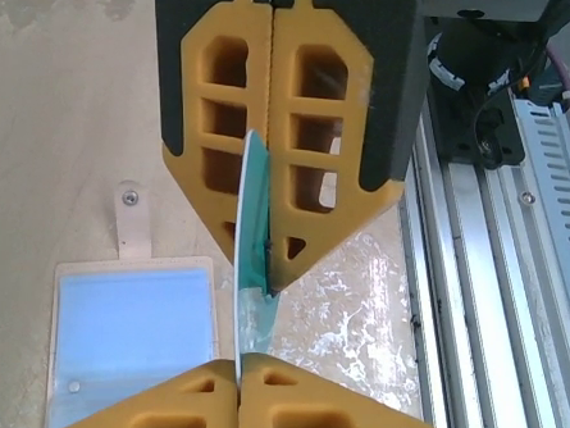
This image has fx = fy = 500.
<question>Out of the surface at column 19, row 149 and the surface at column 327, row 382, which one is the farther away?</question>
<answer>surface at column 19, row 149</answer>
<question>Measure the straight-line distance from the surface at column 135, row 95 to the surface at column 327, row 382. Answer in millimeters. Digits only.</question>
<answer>362</answer>
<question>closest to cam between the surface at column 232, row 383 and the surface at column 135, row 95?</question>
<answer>surface at column 232, row 383</answer>
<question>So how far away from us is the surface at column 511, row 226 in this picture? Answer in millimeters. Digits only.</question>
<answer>399</answer>
